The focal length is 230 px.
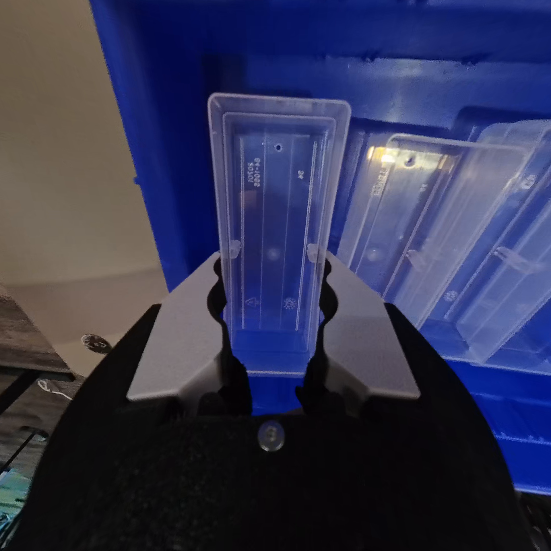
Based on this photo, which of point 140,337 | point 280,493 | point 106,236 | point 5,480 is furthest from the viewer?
point 5,480

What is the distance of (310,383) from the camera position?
0.486ft

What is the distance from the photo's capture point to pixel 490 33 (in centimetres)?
8.1

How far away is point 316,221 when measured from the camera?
0.467ft

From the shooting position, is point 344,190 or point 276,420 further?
point 344,190

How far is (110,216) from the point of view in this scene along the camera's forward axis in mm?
174

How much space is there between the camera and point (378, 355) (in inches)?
2.79

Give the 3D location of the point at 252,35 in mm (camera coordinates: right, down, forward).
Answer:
(-9, -97, 94)

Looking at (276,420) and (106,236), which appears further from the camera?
(106,236)

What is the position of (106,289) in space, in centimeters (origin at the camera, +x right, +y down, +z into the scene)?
(-16.0, 1.4, 21.8)

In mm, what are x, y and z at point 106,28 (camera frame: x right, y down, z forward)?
(-56, -82, 77)

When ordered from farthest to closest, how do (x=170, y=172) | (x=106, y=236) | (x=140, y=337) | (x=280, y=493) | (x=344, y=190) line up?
(x=106, y=236)
(x=344, y=190)
(x=170, y=172)
(x=140, y=337)
(x=280, y=493)

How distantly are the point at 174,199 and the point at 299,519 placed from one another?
0.401 feet

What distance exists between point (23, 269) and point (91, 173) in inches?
5.34

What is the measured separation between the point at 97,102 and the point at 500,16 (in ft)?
0.606

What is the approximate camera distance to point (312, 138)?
123 millimetres

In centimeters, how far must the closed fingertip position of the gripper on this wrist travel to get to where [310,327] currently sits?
5.8

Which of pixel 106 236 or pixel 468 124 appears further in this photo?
pixel 106 236

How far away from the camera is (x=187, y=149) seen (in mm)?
119

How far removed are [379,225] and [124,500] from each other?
169 millimetres

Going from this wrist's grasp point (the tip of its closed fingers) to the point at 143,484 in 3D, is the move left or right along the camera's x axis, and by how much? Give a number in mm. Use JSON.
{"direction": "left", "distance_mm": 24}

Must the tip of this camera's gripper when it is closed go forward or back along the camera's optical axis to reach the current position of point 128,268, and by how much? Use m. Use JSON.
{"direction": "forward", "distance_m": 0.049}

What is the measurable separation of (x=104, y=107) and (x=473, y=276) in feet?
0.870

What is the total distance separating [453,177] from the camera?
13.6cm

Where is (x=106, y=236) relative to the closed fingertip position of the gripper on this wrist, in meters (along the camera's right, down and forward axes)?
(-0.134, -0.016, 0.033)

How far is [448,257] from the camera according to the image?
0.505 feet

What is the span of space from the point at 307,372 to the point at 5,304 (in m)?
1.813
